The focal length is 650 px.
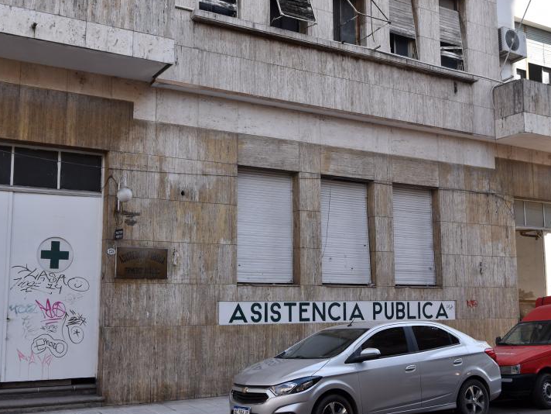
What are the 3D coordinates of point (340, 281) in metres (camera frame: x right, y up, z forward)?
(1.45, -1.68, 14.52)

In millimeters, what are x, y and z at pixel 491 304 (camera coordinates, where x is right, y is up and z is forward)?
(5503, -2475, 16605)

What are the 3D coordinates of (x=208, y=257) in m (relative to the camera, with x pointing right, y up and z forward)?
(-1.31, -0.98, 12.59)

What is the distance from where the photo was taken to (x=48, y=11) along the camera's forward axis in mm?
10543

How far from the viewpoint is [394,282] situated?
15.0 m

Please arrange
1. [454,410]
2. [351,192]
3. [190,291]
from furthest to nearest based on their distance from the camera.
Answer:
[351,192] > [190,291] > [454,410]

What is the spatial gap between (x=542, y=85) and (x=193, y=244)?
10195 millimetres

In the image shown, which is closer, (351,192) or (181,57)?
(181,57)

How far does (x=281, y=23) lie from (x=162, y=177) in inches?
184

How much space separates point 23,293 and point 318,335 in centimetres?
514

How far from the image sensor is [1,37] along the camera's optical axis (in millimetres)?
10280

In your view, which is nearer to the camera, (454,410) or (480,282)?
(454,410)

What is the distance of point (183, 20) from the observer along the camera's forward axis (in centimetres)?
1268

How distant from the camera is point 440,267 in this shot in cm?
1582

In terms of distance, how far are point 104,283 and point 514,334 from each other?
26.4ft

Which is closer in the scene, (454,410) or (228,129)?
(454,410)

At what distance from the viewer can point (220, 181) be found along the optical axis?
13.0m

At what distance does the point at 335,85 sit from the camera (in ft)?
47.5

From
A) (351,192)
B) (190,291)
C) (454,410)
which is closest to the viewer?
(454,410)

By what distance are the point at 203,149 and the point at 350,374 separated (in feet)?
19.1

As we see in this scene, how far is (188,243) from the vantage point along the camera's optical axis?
12419 millimetres

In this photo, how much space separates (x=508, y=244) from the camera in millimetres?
17180

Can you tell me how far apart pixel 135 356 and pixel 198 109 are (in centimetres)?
494
